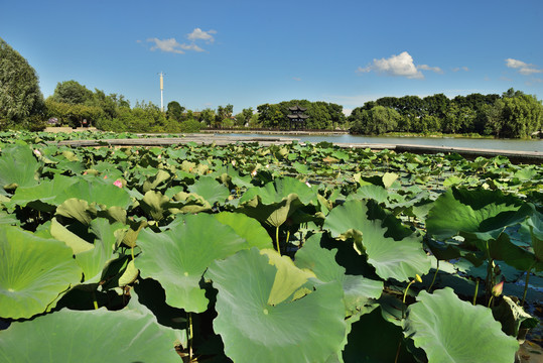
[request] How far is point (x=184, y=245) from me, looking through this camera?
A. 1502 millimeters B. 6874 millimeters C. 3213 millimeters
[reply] A
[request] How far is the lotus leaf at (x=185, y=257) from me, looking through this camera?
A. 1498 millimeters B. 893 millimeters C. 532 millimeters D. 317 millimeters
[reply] A
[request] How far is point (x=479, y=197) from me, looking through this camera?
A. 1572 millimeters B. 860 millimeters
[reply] A
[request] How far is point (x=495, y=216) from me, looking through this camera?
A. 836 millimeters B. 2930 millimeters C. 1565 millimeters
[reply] C
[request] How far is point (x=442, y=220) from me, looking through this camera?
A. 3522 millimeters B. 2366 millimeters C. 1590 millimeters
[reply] C
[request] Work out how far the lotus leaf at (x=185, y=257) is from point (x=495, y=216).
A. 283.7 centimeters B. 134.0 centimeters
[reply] B
